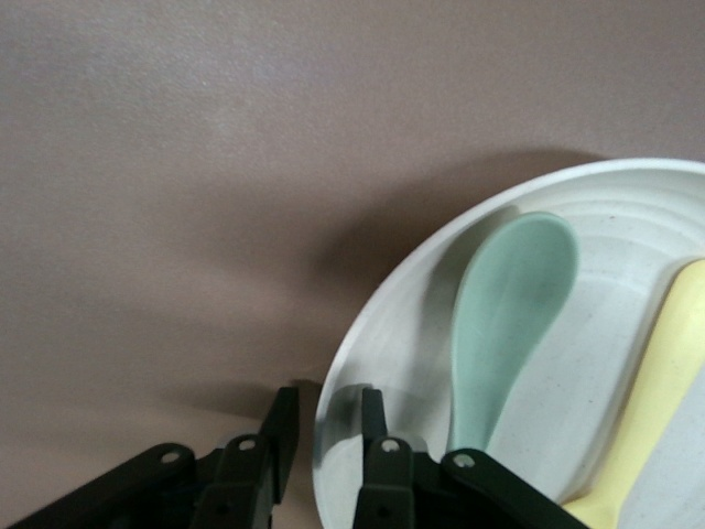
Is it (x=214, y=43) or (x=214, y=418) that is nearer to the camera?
(x=214, y=43)

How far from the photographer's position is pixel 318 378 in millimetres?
164

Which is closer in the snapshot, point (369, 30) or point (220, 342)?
point (369, 30)

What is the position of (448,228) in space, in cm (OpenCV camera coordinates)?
(3.0, -1.3, 14.0)

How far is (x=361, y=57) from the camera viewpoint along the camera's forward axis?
137 millimetres

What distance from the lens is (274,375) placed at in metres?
0.162

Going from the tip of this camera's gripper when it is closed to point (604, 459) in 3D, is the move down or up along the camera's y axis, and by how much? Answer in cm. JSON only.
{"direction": "down", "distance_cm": 1.9}

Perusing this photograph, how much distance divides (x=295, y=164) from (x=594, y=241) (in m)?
0.110

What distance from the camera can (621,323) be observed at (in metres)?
0.164

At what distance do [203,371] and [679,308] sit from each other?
0.179m

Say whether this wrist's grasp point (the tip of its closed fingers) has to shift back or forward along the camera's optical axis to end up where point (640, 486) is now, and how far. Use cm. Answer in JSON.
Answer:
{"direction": "forward", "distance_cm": 2.1}

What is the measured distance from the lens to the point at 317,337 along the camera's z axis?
160mm

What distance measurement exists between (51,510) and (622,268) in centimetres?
18.6

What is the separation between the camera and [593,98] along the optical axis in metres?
0.146

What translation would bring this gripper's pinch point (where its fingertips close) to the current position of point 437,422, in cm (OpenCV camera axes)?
(4.3, -0.1, 0.6)

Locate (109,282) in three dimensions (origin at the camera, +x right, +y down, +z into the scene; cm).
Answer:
(-8.6, 0.5, 14.9)

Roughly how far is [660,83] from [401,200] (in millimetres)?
98

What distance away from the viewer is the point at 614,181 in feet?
0.469

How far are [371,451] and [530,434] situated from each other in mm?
92

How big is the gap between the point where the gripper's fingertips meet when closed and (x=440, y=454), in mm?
48

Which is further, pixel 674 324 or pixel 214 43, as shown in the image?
pixel 674 324

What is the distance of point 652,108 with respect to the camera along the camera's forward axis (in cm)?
14.8

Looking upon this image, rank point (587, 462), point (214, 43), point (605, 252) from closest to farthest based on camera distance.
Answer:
point (214, 43), point (605, 252), point (587, 462)

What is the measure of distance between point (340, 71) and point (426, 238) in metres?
0.063

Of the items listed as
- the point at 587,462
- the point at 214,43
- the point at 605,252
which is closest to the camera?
the point at 214,43

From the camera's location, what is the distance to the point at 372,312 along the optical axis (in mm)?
145

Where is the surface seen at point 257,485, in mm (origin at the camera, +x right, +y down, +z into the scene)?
(-22, 49, 96)
